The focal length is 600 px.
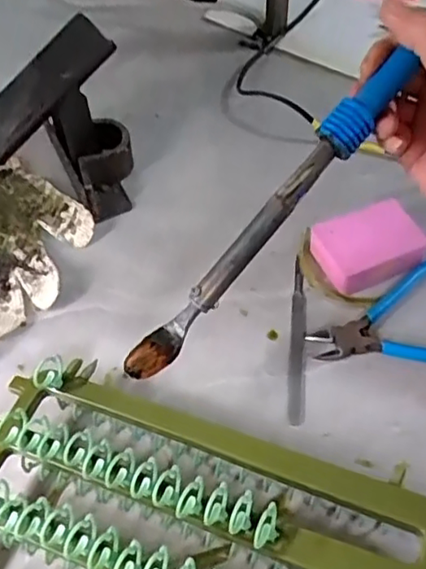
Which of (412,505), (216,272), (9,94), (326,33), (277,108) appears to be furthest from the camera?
(326,33)

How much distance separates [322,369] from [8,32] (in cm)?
61.6

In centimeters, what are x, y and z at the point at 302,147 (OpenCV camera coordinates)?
(8.4, -12.8, 56.5)

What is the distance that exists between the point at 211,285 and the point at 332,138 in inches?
4.25

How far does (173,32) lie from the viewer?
2.428 feet

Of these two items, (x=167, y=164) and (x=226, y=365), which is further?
(x=167, y=164)

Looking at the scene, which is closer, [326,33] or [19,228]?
[19,228]

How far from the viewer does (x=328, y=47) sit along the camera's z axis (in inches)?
33.64

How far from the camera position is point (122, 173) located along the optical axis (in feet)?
1.788

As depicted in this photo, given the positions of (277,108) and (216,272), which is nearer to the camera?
(216,272)

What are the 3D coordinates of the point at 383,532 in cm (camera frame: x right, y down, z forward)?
(9.8, 14.2, 33.2)

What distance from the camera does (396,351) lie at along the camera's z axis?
0.407 metres

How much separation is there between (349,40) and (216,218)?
419mm

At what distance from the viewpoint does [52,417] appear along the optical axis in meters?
0.401

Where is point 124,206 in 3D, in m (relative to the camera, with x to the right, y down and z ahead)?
(-0.078, -0.069, 0.538)

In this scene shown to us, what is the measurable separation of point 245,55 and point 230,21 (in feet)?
0.172

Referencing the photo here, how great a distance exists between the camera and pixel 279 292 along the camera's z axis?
454 mm

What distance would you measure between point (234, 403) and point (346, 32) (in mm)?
587

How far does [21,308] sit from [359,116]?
0.932 ft

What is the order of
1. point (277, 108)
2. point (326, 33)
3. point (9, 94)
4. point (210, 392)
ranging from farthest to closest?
1. point (326, 33)
2. point (277, 108)
3. point (9, 94)
4. point (210, 392)

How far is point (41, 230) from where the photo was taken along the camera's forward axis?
0.520 meters

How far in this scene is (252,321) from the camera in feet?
1.454

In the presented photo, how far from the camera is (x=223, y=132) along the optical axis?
587 millimetres
